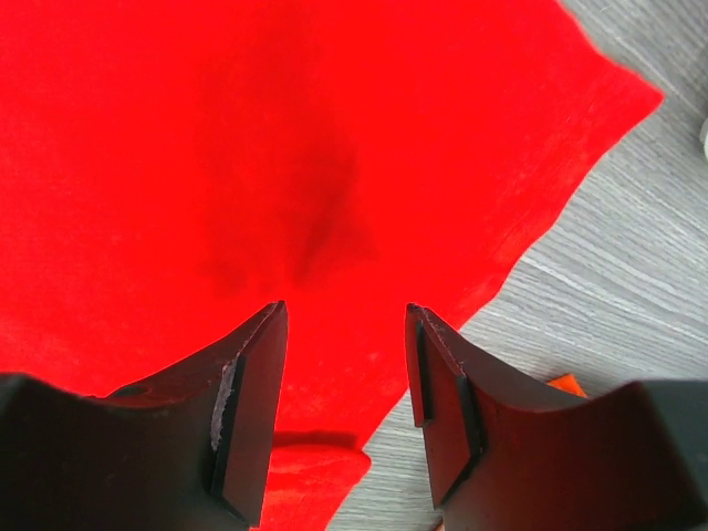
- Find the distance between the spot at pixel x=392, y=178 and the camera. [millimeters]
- It's roughly 158 millimeters from the lens.
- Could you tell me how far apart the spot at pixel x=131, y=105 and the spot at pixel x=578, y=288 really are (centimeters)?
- Around 20.5 centimeters, point to point.
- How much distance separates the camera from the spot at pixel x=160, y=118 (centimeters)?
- It's roughly 12.8 centimeters from the lens.
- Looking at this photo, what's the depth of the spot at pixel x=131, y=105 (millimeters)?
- Its depth is about 124 millimeters.
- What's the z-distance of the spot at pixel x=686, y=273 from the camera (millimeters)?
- I'd say 234 millimeters.
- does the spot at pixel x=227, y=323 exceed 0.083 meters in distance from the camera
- yes
